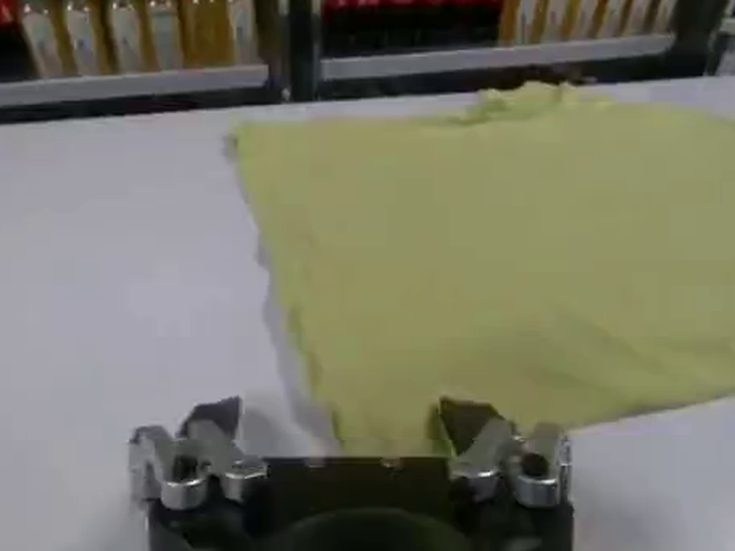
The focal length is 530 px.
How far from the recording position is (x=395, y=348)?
0.889 feet

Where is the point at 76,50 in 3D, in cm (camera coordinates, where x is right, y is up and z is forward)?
(-53.5, 41.4, 92.4)

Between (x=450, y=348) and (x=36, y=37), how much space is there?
3.270ft

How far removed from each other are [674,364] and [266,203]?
10.88 inches

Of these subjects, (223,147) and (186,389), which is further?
(223,147)

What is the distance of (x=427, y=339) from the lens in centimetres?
27.9

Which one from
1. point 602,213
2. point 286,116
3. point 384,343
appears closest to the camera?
point 384,343

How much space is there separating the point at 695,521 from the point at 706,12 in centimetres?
142.7

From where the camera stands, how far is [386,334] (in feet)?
0.920

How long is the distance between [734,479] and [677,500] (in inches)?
1.16

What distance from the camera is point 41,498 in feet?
0.617

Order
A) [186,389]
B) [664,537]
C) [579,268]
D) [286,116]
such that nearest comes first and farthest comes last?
[664,537] < [186,389] < [579,268] < [286,116]

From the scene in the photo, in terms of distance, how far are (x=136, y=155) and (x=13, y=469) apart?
340mm

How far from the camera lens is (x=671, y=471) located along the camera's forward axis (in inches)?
8.83

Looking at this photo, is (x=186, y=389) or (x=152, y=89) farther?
(x=152, y=89)

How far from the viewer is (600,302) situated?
0.317m

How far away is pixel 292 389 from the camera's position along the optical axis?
0.245m

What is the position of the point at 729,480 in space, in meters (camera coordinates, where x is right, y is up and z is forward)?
(0.141, -0.081, 0.223)

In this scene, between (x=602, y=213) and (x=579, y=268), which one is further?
(x=602, y=213)

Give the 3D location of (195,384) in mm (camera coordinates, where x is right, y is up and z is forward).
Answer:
(-81, -51, 243)

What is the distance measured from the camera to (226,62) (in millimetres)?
1030

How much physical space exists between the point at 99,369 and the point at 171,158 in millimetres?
273

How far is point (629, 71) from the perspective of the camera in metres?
1.497
